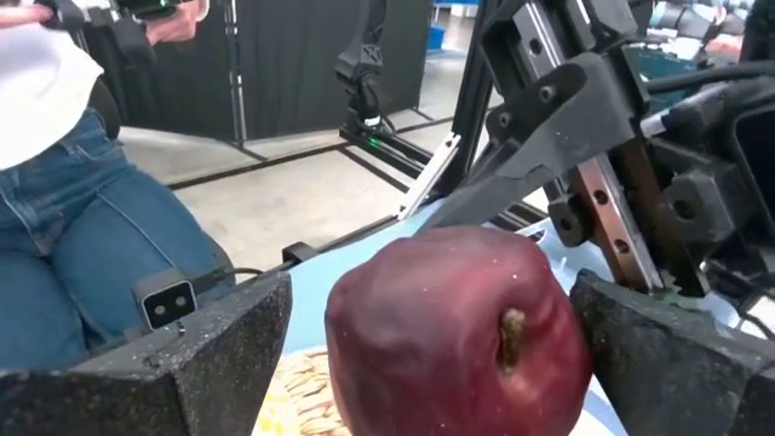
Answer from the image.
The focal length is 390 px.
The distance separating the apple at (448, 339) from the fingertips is 0.033m.
